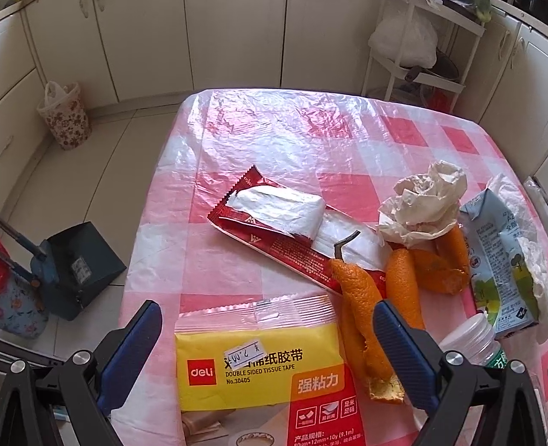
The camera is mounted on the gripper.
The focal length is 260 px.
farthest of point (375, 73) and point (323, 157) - point (375, 73)
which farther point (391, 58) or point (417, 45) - point (391, 58)
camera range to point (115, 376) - 0.063 metres
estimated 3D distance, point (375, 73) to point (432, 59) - 0.292 metres
